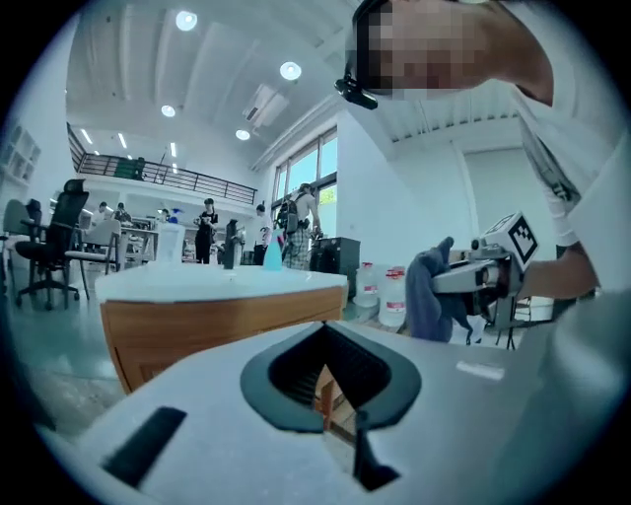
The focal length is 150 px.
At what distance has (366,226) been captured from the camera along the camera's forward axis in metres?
2.699

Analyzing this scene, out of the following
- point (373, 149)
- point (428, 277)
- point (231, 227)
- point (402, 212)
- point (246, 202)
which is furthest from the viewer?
point (246, 202)

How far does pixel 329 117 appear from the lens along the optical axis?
11.739 feet

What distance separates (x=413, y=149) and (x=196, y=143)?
22.904ft

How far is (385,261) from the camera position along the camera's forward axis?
2.384 m

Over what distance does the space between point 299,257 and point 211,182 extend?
5.544 metres

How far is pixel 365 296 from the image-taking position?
168.2cm

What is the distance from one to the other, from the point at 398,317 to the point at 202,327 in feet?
5.530

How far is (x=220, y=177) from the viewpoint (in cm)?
493.6

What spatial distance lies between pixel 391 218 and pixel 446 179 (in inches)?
42.82

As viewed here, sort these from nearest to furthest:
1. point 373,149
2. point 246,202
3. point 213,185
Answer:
point 373,149 → point 213,185 → point 246,202

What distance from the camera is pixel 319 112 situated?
331.6 centimetres

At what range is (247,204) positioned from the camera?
5.848 meters

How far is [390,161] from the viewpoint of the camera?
2.392 metres

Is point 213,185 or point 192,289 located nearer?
point 192,289

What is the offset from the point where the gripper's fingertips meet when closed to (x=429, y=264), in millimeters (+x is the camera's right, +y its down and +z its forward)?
(131, -35, 51)

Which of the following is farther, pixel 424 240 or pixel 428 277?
pixel 424 240

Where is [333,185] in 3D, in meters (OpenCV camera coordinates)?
(0.410, -1.715, 3.774)

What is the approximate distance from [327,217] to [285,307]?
362.4 cm

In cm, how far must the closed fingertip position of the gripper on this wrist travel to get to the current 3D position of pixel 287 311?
25.1

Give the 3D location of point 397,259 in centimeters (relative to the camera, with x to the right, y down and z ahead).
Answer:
(128.2, 15.9, 223.3)

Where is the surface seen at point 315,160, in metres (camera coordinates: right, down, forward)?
(-0.110, -2.963, 4.466)

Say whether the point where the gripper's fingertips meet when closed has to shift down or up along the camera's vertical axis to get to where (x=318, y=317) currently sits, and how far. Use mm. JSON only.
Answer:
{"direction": "down", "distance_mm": 139}

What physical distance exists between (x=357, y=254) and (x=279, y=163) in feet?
18.327

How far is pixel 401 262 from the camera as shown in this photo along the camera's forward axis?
2.180 metres

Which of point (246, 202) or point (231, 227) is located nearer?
point (231, 227)

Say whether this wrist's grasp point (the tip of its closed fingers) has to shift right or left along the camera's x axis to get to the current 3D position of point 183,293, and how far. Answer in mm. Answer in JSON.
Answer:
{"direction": "left", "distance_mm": 227}
